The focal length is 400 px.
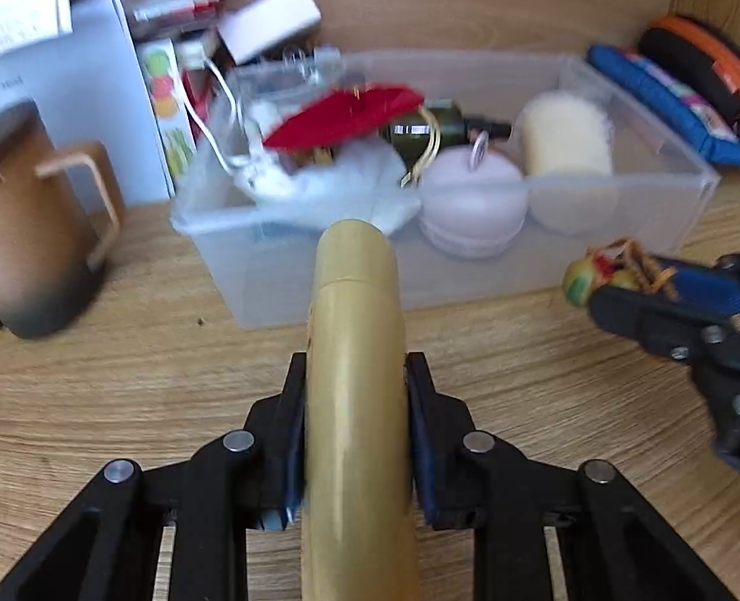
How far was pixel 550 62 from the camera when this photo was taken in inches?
9.46

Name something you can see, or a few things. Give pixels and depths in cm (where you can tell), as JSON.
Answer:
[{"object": "brown lidded mug", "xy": [13, 234]}, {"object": "clear plastic bin", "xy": [683, 181]}, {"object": "golden-yellow tube bottle", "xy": [355, 403], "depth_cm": 8.3}]

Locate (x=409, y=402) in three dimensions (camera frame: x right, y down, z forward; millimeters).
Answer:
(10, 26, 99)

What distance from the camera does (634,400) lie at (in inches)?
6.31

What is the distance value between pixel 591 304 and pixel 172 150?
26.8cm

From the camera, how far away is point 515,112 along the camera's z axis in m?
0.27

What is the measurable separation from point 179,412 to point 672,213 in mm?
257

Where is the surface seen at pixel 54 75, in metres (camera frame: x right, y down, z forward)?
(-0.206, -0.141, 0.170)

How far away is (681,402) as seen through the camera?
0.511ft

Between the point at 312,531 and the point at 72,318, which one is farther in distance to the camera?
the point at 72,318

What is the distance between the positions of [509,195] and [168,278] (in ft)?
0.61

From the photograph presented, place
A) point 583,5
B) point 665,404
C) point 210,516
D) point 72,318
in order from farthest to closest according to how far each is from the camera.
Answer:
point 583,5 > point 72,318 > point 665,404 > point 210,516

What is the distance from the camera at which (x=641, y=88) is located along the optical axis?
0.29m

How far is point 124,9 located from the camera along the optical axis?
0.17m

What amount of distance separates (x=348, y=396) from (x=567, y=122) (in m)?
0.20

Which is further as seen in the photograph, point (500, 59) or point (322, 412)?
point (500, 59)

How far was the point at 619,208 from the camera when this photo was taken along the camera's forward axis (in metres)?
0.15

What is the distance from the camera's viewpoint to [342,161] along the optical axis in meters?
0.19
